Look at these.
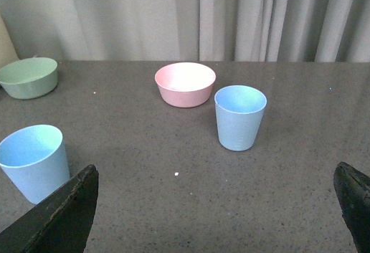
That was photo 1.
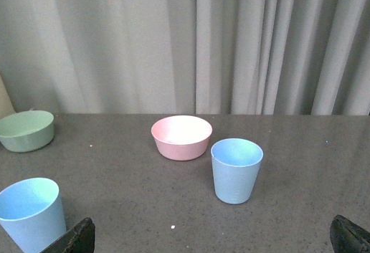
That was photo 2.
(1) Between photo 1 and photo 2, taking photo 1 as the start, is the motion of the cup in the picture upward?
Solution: no
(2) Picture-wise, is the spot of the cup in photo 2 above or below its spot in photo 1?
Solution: below
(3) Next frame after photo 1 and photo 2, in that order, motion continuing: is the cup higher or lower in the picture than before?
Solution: lower
